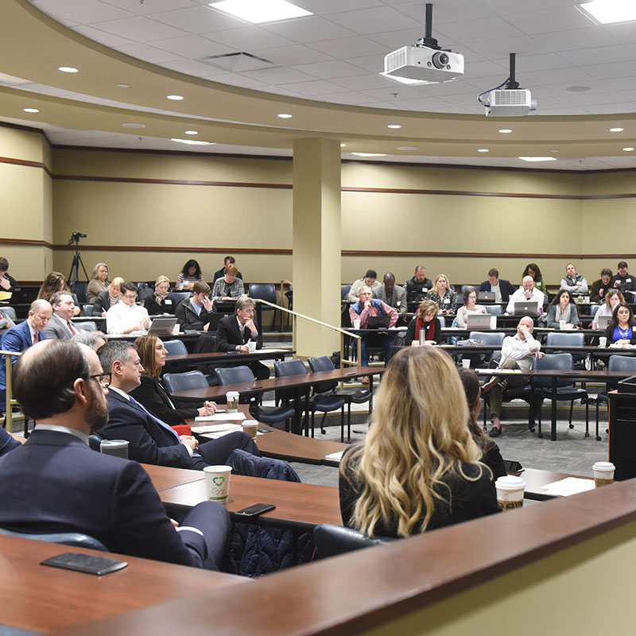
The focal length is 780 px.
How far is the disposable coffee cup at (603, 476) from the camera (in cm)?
306.1
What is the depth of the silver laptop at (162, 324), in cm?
871.1
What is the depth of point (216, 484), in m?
2.844
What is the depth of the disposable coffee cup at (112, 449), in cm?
312.5
